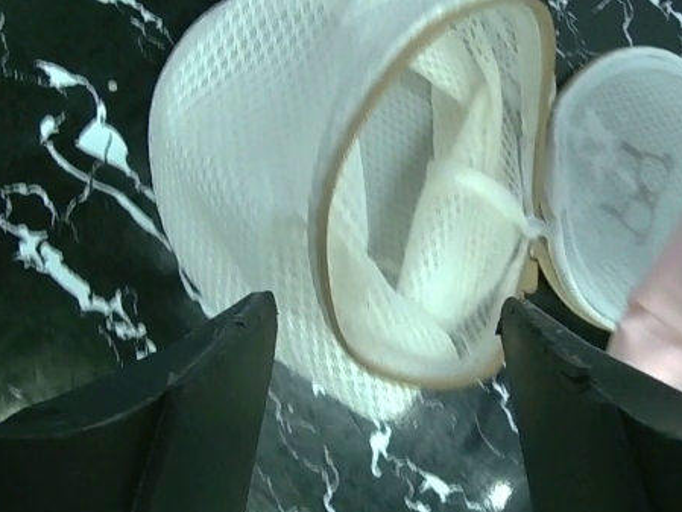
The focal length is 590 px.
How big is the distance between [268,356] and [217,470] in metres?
0.04

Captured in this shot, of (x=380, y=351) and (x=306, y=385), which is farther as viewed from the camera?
(x=306, y=385)

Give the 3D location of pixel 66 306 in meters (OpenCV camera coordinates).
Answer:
(-0.104, 0.019, 0.237)

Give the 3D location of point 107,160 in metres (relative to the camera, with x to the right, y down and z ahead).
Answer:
(-0.091, -0.038, 0.239)

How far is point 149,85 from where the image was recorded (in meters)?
0.24

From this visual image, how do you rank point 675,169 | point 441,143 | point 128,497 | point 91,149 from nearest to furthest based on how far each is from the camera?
1. point 128,497
2. point 91,149
3. point 441,143
4. point 675,169

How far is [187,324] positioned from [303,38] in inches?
4.84

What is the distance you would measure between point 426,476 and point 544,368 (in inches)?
7.57

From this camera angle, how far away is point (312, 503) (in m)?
0.27

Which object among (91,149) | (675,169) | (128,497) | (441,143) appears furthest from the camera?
(675,169)

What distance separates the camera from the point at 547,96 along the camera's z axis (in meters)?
0.26

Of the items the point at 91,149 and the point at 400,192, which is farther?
the point at 400,192

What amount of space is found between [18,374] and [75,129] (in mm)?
94

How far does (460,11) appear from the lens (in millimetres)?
156

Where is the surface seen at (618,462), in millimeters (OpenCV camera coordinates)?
(36, 27, 74)

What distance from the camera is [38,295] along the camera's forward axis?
0.767 ft

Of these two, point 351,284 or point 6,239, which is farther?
point 6,239

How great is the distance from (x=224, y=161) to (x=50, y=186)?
7.5cm

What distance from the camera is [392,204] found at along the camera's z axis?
0.28 meters

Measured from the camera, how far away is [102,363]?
24.1 centimetres

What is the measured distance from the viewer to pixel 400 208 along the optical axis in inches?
10.86

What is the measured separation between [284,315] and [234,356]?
0.09 metres

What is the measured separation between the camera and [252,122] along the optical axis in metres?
0.20
